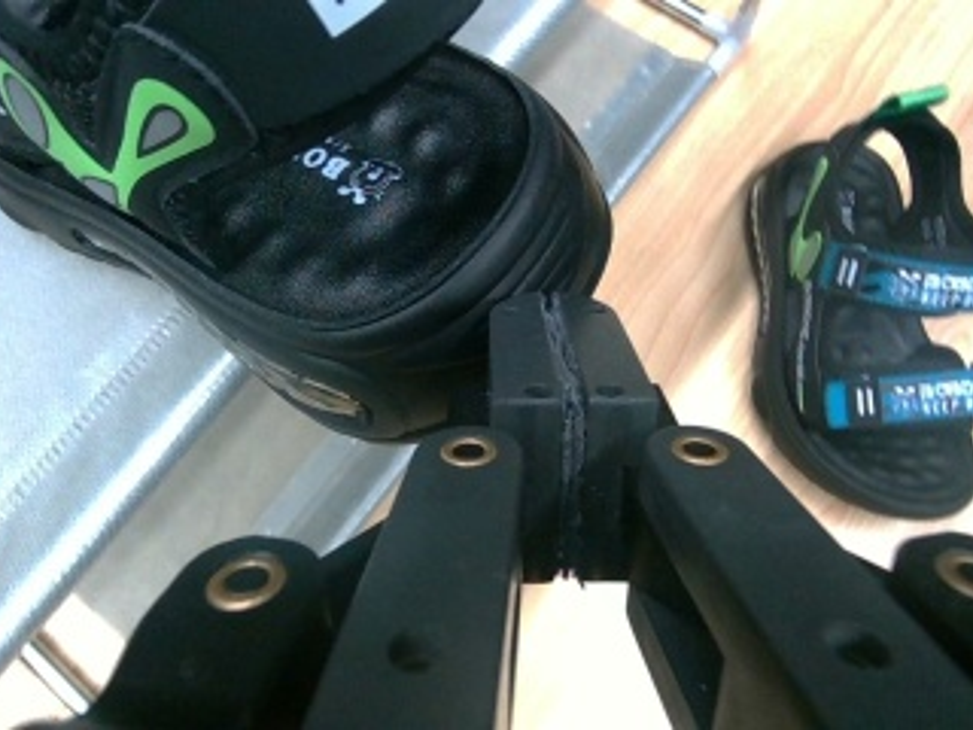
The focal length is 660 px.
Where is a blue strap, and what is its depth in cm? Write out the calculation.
Position in the image: (907, 399)
Edges: (911, 375), (915, 423)
Apparent span = √((915 - 911)² + (423 - 375)²) = 48 px
Real span ≈ 2.0 cm
Depth = focal length · real span / apparent span = 660 · 2.0 / 48 = 27.5 cm
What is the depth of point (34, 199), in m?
0.139
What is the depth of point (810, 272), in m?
0.286
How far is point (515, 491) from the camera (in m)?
0.072
